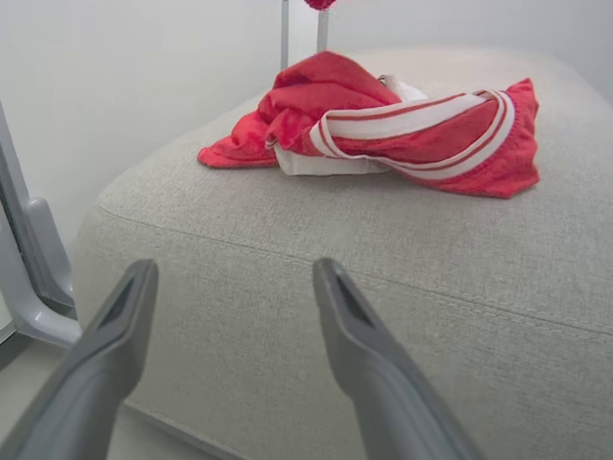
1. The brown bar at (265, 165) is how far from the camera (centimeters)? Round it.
No brown bar in this image
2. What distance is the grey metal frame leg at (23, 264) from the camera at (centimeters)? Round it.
58cm
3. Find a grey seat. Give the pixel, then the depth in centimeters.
(464, 304), 27cm
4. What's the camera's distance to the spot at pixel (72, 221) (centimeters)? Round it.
67cm
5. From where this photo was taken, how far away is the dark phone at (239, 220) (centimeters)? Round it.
No dark phone in this image
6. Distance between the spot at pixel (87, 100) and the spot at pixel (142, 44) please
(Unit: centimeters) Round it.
18cm
